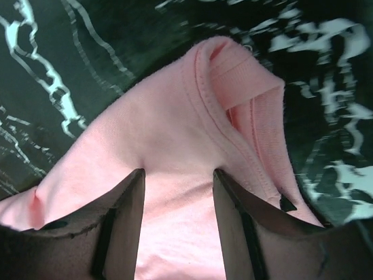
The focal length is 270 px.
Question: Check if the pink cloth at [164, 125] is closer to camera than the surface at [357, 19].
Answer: No

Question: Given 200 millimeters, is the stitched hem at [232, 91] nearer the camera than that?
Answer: Yes

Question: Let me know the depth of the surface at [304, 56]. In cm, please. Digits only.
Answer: 10.1

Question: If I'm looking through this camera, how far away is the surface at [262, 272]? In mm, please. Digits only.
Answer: 64

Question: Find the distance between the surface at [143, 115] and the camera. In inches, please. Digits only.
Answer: 5.2

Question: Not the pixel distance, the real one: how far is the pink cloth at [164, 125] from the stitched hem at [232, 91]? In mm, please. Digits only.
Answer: 37

